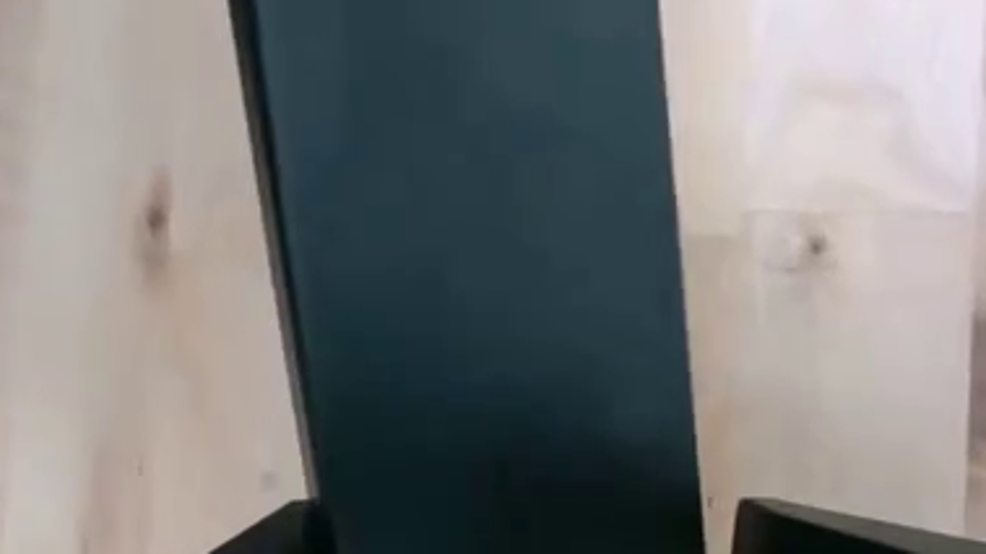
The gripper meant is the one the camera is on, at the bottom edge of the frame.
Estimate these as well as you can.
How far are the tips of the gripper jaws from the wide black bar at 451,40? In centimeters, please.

6.0

